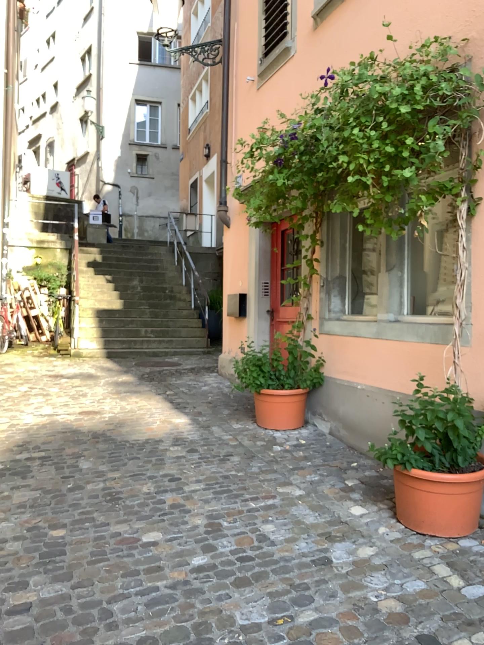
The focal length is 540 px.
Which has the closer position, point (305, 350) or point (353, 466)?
point (353, 466)

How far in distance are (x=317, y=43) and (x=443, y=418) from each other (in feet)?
12.2

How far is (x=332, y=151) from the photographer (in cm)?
335

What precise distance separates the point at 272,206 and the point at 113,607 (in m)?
3.31

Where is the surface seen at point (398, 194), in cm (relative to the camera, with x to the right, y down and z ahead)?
(99, -81, 345)

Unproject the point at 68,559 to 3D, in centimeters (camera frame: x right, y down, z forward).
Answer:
(-82, 111, 252)

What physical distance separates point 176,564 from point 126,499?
783mm

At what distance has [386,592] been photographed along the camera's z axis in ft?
7.59

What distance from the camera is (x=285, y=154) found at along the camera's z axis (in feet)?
14.3

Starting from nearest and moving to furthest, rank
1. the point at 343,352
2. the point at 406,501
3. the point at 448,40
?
1. the point at 406,501
2. the point at 448,40
3. the point at 343,352

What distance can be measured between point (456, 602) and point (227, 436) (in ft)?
7.87

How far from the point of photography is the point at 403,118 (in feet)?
10.4

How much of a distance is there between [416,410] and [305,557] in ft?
3.00

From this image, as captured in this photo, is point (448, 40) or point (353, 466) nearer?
point (448, 40)

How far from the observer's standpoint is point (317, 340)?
487cm

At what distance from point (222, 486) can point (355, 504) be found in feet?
2.70

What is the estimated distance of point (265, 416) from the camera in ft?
15.2

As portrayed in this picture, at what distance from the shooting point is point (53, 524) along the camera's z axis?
286 centimetres

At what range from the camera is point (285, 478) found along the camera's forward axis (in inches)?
139

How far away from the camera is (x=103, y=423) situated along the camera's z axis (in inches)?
183

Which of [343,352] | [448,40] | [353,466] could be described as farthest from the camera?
[343,352]

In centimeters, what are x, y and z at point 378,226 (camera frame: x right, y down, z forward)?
(90, -63, 360)

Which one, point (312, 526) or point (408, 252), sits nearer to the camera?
point (312, 526)
